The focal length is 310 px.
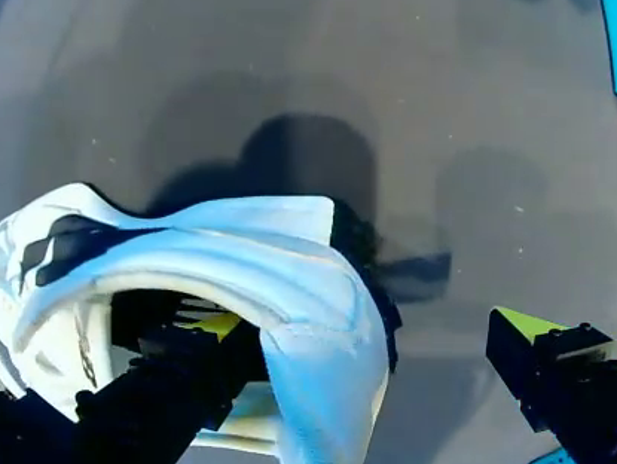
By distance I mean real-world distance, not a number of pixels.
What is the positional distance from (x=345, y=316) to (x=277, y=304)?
0.019 meters

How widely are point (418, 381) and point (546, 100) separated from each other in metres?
0.206

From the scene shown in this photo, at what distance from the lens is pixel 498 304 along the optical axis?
0.569ft

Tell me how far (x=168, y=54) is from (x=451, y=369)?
10.45 inches

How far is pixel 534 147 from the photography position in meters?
0.148

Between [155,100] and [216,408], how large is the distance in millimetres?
152

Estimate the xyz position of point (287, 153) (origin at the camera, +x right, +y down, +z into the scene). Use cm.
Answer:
(-1.1, -3.9, 15.5)

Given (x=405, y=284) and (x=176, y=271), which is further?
(x=405, y=284)

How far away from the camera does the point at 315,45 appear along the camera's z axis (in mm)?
141

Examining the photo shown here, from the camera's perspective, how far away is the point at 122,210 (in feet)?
0.545

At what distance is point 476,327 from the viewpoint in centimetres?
17.8

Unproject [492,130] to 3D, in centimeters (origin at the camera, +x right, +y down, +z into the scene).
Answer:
(10.2, -5.7, 14.7)

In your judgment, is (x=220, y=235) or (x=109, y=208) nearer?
(x=220, y=235)

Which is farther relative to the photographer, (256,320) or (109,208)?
(109,208)

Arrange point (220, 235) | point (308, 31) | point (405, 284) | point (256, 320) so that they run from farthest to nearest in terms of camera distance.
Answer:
point (405, 284) → point (308, 31) → point (220, 235) → point (256, 320)

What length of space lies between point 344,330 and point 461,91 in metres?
0.141

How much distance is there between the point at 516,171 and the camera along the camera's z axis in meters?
0.152

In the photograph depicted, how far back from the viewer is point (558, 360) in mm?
54

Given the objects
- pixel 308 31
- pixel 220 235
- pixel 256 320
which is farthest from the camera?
pixel 308 31

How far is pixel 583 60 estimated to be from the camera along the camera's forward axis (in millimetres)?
129

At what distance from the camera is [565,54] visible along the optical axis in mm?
130

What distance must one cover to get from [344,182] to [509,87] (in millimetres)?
114

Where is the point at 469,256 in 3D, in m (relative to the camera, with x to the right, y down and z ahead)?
(0.093, 0.016, 0.166)
